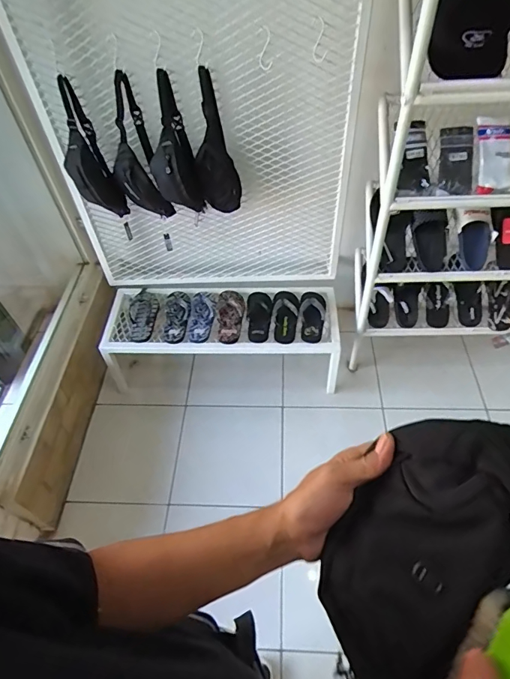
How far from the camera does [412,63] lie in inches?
36.54

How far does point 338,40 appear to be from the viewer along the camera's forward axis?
3.576ft

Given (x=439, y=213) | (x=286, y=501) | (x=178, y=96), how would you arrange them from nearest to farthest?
1. (x=286, y=501)
2. (x=178, y=96)
3. (x=439, y=213)

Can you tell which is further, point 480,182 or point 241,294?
point 241,294

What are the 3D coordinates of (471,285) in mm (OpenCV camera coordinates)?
(806, -200, 1576)

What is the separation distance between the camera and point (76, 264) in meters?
1.778

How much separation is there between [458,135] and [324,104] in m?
0.388

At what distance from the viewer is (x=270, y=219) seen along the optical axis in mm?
1539

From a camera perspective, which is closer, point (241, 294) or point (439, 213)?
point (439, 213)

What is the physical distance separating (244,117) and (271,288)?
0.668m

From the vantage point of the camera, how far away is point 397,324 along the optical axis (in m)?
1.616

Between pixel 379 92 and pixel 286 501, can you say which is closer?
pixel 286 501

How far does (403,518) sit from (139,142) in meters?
1.331

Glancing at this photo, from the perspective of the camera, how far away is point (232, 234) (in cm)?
161.0

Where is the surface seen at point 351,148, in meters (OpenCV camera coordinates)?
(0.305, -0.603, 1.337)

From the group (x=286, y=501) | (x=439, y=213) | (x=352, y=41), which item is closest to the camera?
(x=286, y=501)

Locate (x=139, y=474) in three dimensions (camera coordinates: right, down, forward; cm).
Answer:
(-43.6, 50.9, 159.1)

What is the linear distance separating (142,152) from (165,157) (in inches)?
3.41

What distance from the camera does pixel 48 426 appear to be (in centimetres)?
147.6

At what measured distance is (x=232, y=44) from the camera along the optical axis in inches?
44.85

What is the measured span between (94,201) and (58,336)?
1.612 ft

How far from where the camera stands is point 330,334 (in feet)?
5.161

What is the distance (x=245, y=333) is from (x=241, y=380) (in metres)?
0.233
